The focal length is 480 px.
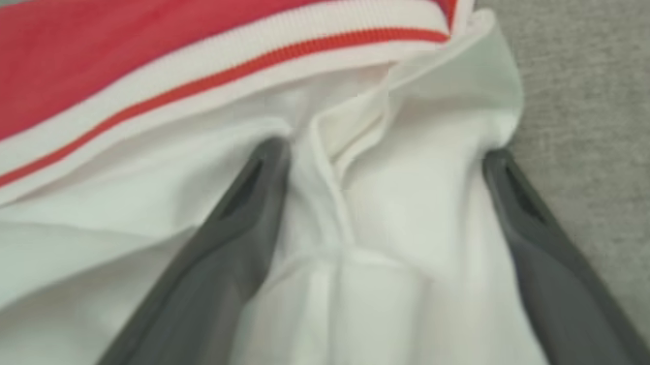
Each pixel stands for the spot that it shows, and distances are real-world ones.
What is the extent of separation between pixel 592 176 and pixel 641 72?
0.027m

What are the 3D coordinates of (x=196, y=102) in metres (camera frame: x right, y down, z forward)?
(-0.027, -0.017, 0.105)

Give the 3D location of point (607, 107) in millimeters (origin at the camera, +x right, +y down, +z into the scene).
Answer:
(56, -14, 87)

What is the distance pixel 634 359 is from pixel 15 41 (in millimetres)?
168

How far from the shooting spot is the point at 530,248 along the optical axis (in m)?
0.077

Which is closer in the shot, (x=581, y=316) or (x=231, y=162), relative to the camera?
(x=581, y=316)

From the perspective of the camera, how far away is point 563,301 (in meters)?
0.069

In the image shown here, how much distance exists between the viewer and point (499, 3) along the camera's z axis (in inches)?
4.23

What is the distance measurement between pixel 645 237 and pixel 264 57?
0.080 meters

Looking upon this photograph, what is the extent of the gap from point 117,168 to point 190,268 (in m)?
0.044

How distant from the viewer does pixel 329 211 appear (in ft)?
0.296

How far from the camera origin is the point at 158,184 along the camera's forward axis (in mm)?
104

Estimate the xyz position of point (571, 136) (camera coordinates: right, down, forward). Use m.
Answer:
(0.047, -0.009, 0.087)

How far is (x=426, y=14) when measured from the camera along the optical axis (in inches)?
3.88

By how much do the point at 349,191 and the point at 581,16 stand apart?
0.216 feet

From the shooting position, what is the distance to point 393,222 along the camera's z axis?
0.087m

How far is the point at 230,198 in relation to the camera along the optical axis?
0.091m

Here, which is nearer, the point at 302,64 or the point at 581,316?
the point at 581,316

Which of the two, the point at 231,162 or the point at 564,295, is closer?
the point at 564,295

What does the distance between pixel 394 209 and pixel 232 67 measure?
1.83 inches

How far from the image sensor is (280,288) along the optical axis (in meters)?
0.088
